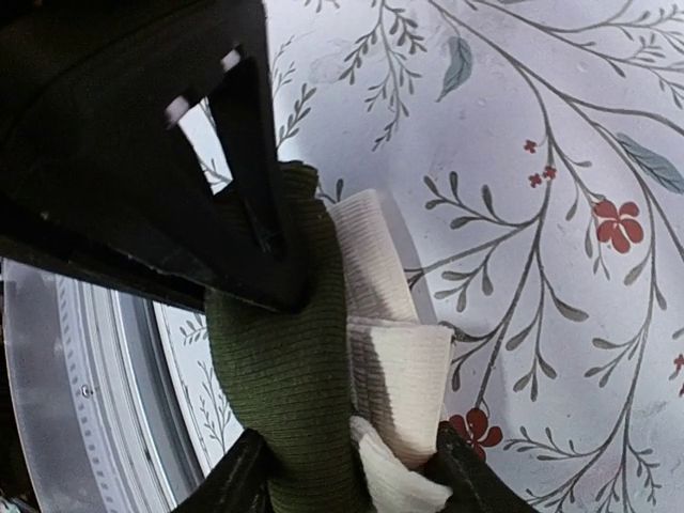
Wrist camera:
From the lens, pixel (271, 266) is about 8 cm away.
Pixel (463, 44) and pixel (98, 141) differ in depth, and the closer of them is pixel (98, 141).
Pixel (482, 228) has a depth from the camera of 10 cm.
